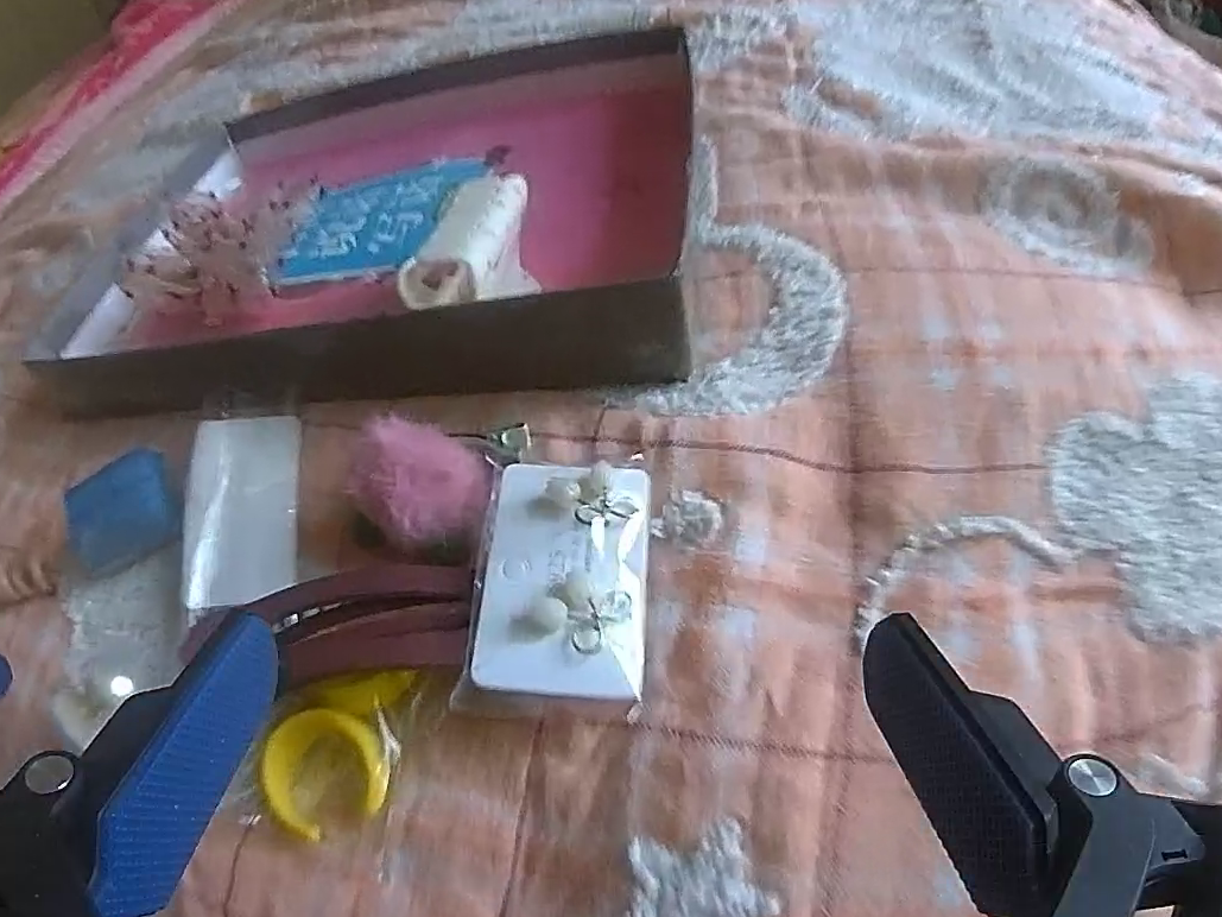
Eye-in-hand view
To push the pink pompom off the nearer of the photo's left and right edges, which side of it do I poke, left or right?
right
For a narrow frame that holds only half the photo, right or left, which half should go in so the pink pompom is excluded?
right
